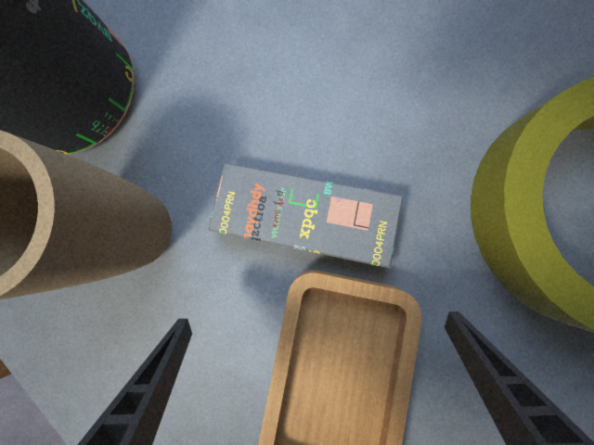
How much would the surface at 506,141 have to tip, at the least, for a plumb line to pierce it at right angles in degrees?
approximately 90 degrees
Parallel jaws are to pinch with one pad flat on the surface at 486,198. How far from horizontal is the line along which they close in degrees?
approximately 0 degrees
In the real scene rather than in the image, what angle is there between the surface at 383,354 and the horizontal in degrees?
approximately 0 degrees
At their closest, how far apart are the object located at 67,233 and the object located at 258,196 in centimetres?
approximately 2.1 centimetres
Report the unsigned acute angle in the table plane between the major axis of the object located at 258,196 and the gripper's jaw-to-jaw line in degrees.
approximately 13 degrees
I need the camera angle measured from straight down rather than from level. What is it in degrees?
approximately 6 degrees
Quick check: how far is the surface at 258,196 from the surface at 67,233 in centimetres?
approximately 6.9 centimetres
